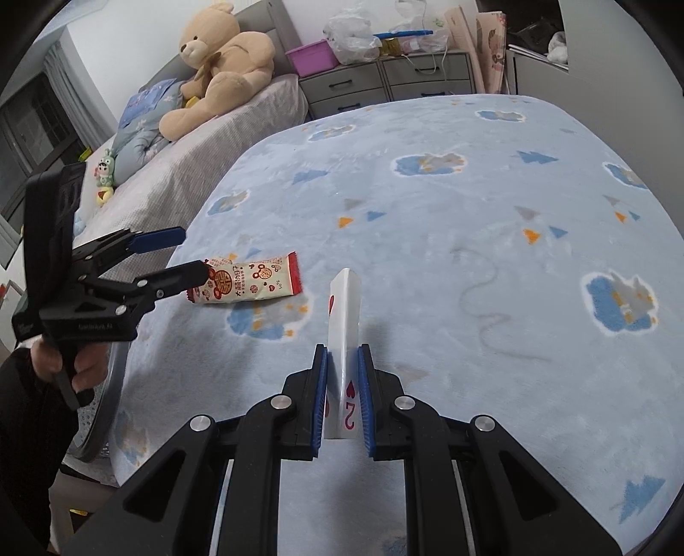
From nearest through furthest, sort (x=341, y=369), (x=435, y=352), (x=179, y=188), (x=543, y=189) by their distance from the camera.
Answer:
(x=341, y=369)
(x=435, y=352)
(x=543, y=189)
(x=179, y=188)

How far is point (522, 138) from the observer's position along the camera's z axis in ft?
0.82

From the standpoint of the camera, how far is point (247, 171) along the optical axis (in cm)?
42.1

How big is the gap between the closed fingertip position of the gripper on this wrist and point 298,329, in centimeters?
7.2

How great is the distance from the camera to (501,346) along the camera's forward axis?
0.448ft

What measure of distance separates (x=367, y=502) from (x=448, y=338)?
11.1 centimetres

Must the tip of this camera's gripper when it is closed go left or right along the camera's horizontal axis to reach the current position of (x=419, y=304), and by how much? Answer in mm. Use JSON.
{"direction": "right", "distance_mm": 51}

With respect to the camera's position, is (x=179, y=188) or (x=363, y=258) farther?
(x=179, y=188)

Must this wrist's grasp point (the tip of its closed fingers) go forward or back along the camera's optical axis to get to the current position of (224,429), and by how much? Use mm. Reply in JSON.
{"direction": "back", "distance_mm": 61}

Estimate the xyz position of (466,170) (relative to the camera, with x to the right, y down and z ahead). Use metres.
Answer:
(0.133, -0.126, 0.240)

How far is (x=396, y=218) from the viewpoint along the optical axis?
22.8 cm

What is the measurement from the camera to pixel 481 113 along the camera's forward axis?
32.0 centimetres

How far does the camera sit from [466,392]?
130mm

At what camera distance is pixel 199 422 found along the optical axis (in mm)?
62

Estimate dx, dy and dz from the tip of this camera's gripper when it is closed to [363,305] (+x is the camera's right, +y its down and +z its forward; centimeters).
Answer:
(1.4, -2.3, 5.8)

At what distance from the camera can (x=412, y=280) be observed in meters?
0.18

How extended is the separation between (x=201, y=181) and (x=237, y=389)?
707mm

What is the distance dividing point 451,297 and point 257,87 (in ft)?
4.16

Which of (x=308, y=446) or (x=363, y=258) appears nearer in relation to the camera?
(x=308, y=446)

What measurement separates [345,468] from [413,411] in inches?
3.45

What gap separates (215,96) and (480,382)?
1.18 meters

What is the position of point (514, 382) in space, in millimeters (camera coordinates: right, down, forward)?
(100, 56, 121)

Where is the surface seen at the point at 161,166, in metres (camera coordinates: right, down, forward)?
(-0.540, -0.361, 0.587)

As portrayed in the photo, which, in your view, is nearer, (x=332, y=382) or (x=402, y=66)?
(x=332, y=382)

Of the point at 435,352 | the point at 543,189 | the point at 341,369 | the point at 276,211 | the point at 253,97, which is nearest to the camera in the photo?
the point at 341,369

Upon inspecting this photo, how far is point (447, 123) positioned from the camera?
319 mm

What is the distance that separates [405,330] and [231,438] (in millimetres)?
127
